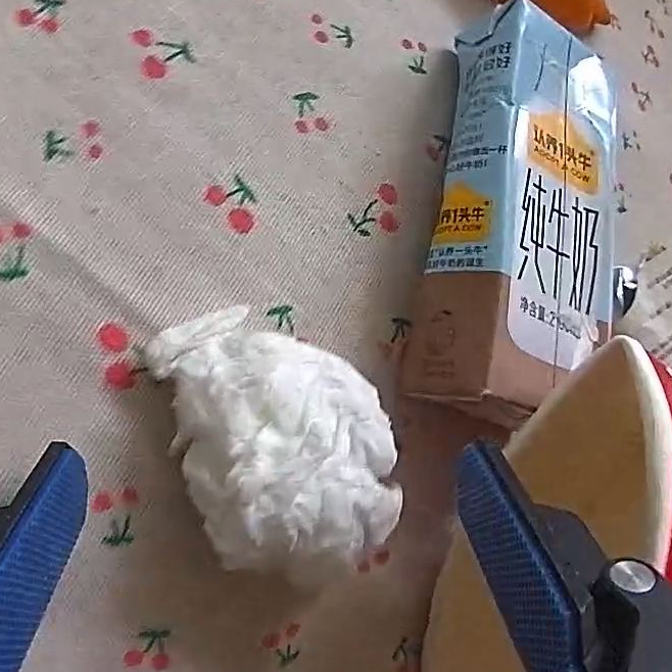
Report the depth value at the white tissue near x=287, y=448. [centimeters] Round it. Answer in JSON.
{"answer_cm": 12}
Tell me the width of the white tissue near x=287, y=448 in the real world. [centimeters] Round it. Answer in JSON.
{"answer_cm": 4}
